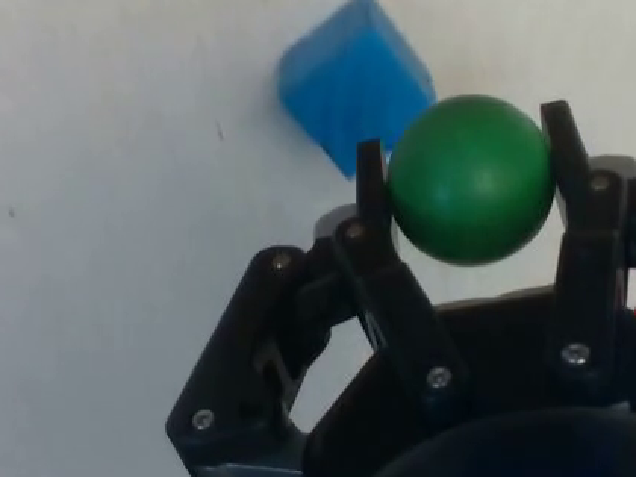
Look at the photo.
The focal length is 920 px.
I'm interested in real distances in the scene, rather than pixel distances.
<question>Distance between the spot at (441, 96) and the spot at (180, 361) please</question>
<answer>8.1 in or so.</answer>
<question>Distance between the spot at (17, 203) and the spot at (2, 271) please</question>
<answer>1.7 in or so.</answer>
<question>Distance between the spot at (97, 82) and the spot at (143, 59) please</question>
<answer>1.0 in or so.</answer>
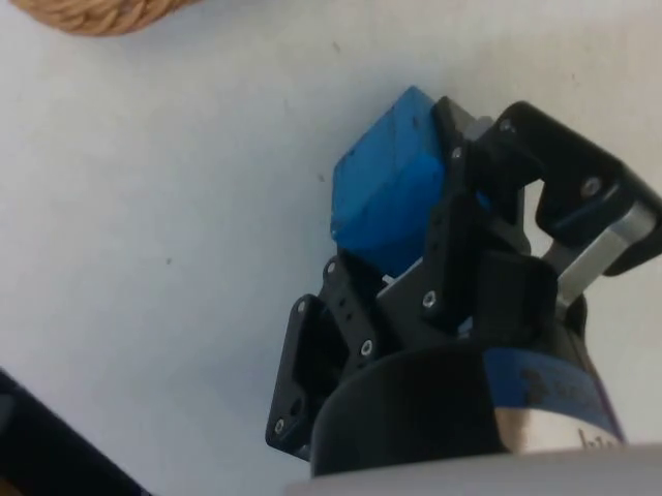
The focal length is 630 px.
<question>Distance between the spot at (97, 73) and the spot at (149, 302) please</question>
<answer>6.0 in or so.</answer>
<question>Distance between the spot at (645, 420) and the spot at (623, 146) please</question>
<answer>8.9 in or so.</answer>
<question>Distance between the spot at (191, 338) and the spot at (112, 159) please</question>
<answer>5.5 in or so.</answer>
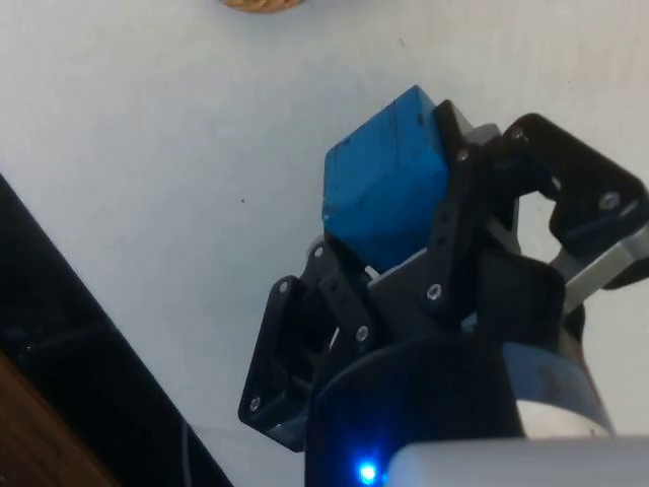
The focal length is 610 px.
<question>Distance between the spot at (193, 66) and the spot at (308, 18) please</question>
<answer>3.3 in or so.</answer>
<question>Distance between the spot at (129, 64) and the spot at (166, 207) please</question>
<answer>4.5 in or so.</answer>
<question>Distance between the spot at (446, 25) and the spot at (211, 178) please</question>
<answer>7.7 in or so.</answer>
